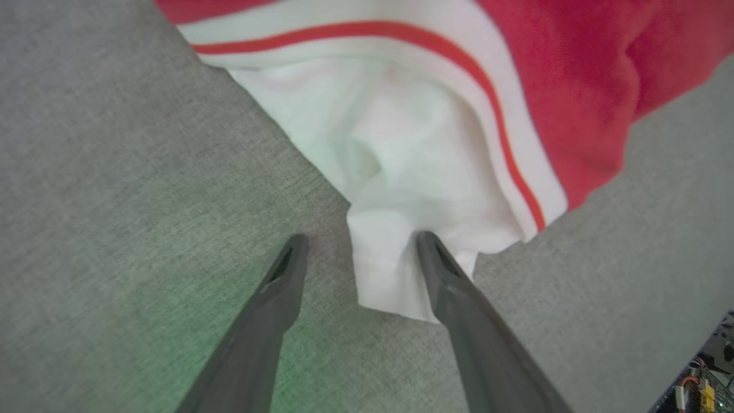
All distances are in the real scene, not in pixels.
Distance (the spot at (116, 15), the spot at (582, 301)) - 8.7 inches
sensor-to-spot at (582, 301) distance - 4.6 inches
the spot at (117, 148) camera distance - 3.7 inches
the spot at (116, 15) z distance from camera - 4.0 inches
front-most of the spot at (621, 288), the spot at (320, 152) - The spot at (320, 152)
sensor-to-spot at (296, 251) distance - 3.6 inches
